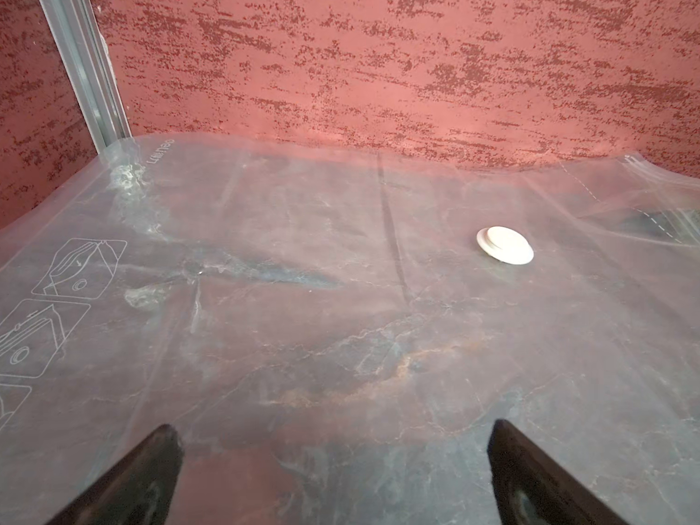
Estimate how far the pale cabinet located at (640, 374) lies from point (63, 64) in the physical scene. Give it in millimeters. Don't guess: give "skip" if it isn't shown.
skip
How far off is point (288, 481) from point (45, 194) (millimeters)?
roughly 381 mm
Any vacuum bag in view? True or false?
true
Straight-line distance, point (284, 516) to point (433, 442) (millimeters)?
roughly 93 mm
